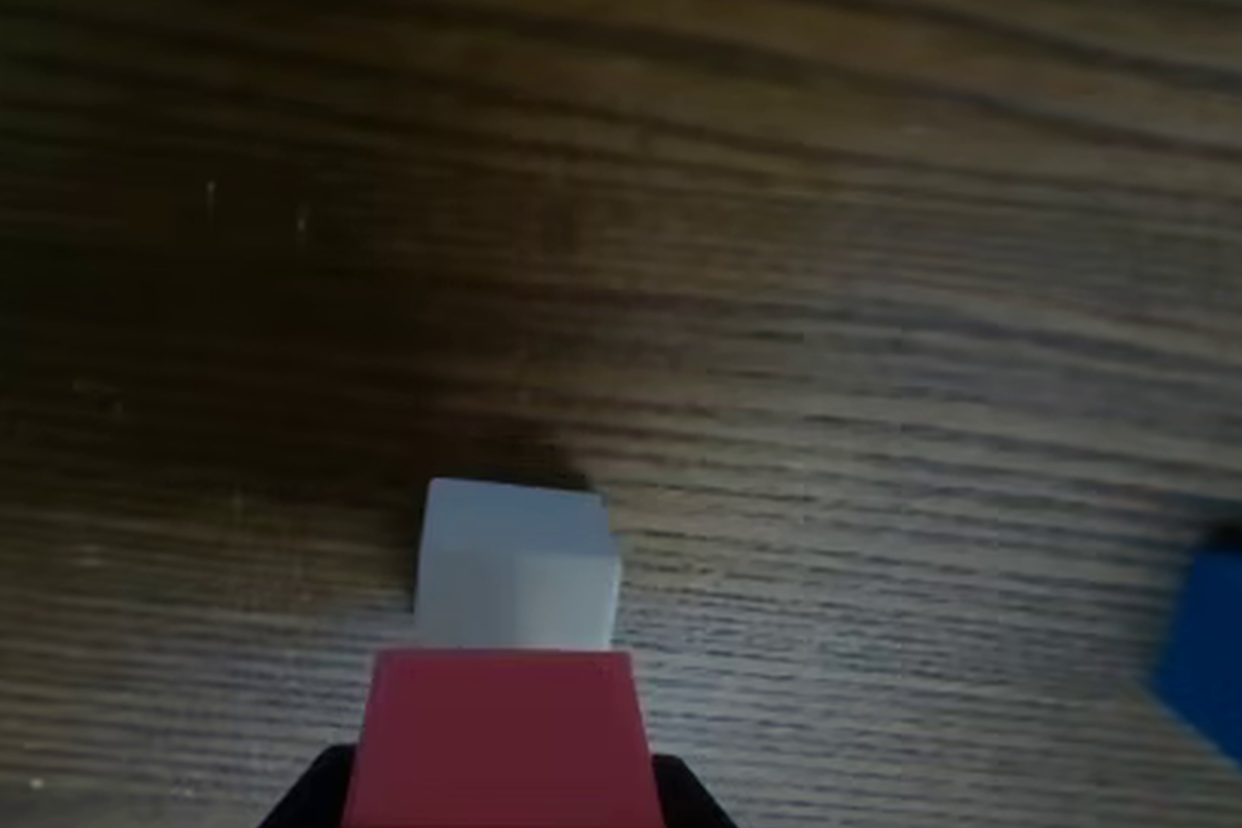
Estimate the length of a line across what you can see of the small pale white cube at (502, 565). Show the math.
True size ≈ 2.6 cm
Endpoints: (417, 560), (620, 573)
Apparent size = √((620 - 417)² + (573 - 560)²) = 203 px
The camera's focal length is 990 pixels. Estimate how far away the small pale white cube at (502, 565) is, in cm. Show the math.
Depth = focal length × true size / apparent size = 990 × 2.6 / 203 = 12.7 cm
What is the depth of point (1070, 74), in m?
0.135
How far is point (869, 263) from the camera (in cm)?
14.1
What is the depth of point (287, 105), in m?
0.135
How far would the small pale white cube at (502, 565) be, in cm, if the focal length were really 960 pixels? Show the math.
Depth = focal length × true size / apparent size = 960 × 2.6 / 203 = 12.3 cm
